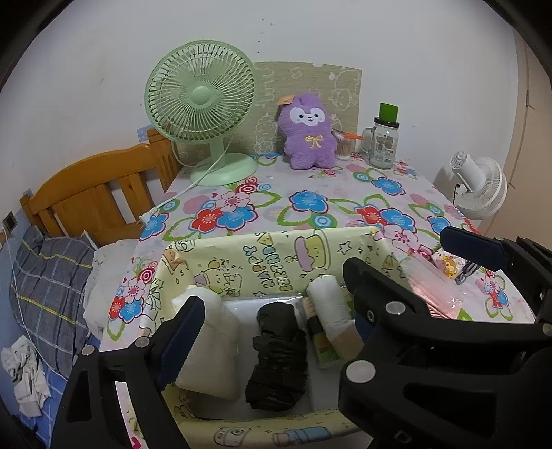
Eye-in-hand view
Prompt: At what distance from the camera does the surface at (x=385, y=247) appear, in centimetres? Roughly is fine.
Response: 17

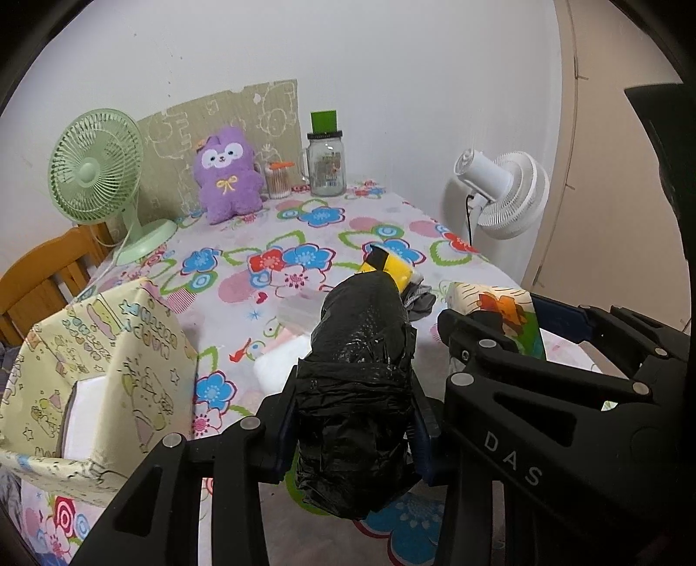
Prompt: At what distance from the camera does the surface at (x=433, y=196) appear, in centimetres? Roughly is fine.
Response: 79

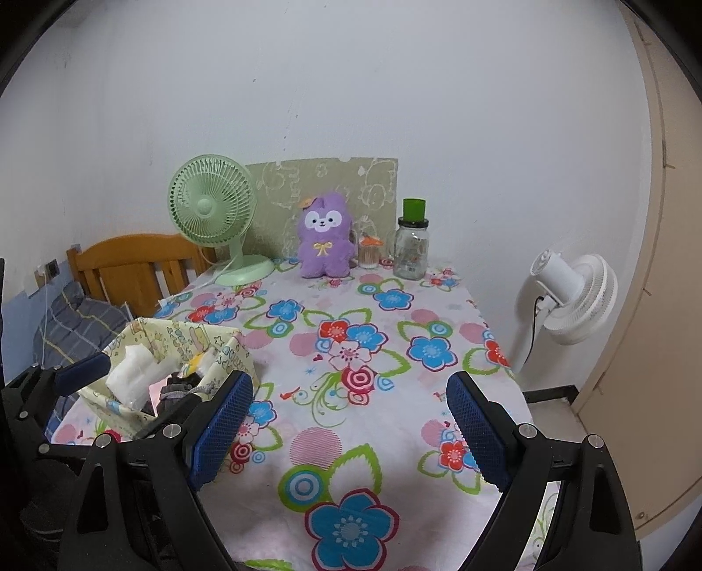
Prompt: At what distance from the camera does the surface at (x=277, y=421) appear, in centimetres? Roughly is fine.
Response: 30

